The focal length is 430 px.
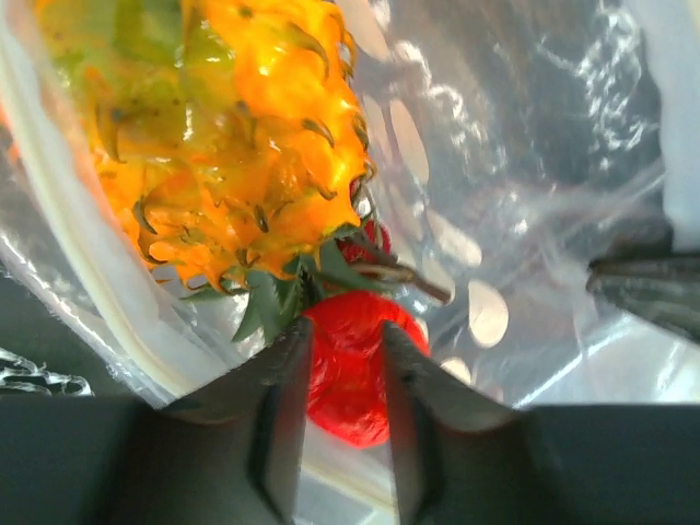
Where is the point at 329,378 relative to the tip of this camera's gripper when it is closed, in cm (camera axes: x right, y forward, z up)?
(-0.6, -0.1, -2.0)

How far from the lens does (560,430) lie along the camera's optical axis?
0.105 ft

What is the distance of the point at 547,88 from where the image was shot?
30.4 cm

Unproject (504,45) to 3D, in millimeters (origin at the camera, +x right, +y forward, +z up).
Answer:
(103, 284, 148)

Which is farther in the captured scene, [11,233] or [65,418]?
[11,233]

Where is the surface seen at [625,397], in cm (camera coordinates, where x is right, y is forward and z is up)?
(31.0, 47.8, -14.9)

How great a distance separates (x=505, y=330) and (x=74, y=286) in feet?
1.12

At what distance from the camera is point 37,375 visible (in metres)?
0.29

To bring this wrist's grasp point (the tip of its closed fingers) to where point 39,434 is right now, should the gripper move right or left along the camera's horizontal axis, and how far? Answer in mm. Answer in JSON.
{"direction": "left", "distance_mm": 21}

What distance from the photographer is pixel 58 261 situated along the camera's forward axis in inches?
10.48

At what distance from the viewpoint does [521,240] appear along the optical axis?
354mm

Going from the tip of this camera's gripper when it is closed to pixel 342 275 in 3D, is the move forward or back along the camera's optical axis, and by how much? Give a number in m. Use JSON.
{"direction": "forward", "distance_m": 0.022}

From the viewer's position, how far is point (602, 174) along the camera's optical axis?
34.8cm

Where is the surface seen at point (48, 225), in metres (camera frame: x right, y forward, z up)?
(-0.183, 0.255, 0.025)

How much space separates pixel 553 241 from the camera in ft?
1.19

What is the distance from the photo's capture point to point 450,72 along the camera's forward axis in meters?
0.28

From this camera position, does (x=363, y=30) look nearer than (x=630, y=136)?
Yes

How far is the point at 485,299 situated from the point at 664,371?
276 millimetres

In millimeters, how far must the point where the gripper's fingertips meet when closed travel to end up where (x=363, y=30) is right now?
196

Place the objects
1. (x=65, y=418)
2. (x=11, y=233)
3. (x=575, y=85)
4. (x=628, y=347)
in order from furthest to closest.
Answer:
(x=628, y=347) > (x=575, y=85) > (x=11, y=233) > (x=65, y=418)

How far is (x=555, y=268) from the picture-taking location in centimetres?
37.5

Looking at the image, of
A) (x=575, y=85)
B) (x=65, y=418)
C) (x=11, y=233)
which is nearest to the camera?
(x=65, y=418)

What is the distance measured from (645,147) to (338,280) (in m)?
0.32

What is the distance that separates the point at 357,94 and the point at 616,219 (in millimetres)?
259

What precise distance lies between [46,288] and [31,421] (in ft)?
0.96

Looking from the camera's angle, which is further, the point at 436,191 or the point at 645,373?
the point at 645,373
